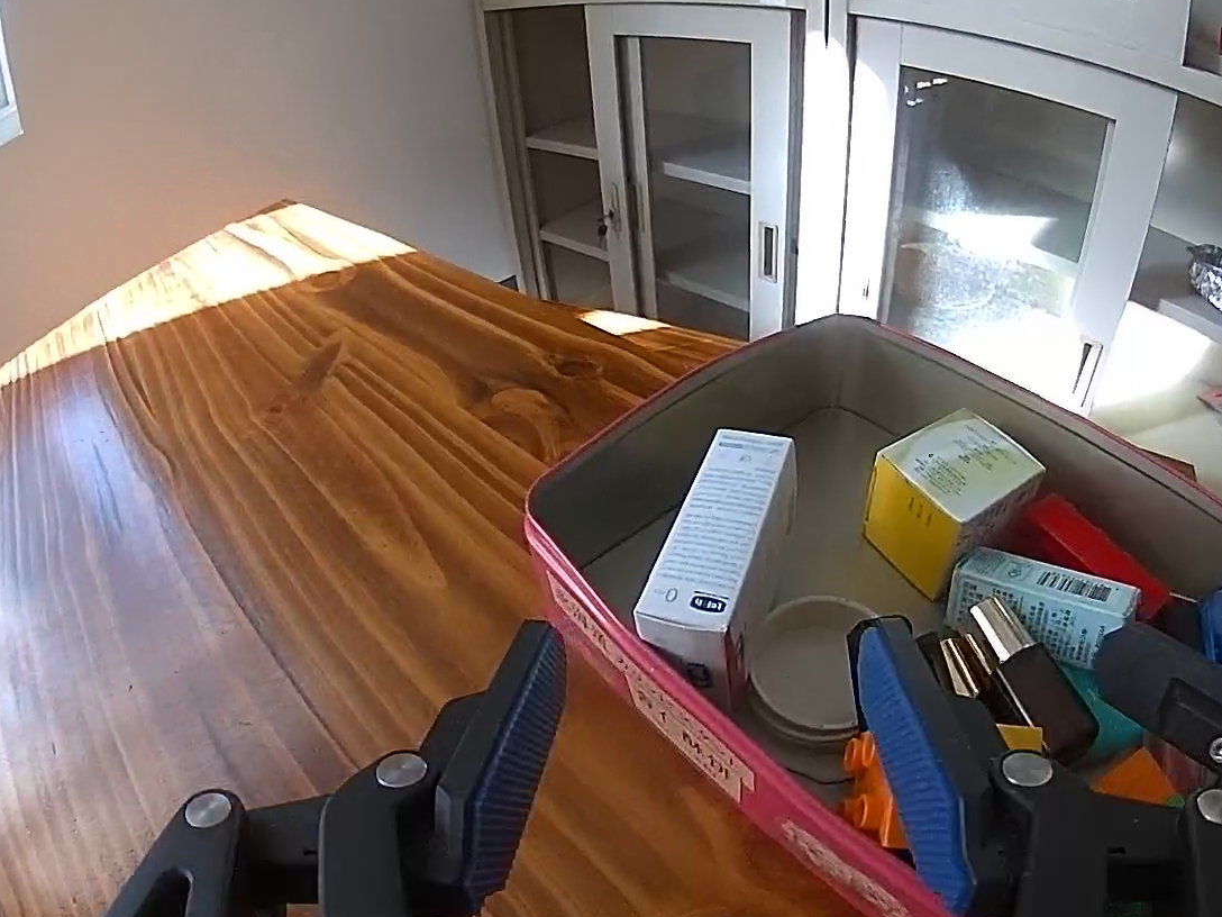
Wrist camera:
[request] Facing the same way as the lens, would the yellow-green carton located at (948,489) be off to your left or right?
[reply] right
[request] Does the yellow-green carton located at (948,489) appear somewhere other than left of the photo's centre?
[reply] yes
